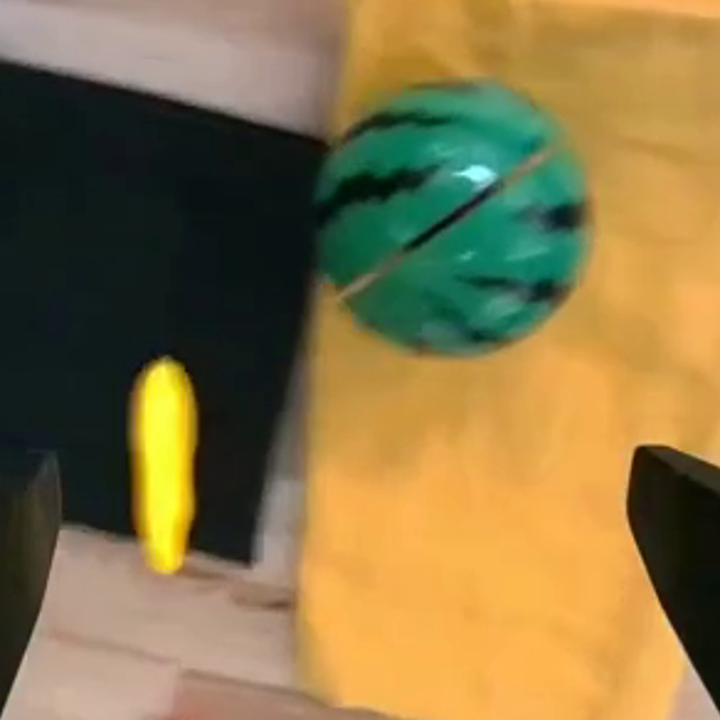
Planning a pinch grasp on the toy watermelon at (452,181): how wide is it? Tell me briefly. That'd be about 5.6 cm.
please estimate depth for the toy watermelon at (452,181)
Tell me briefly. That's 15.6 cm.
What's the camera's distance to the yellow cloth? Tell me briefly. It's about 26.0 cm away.
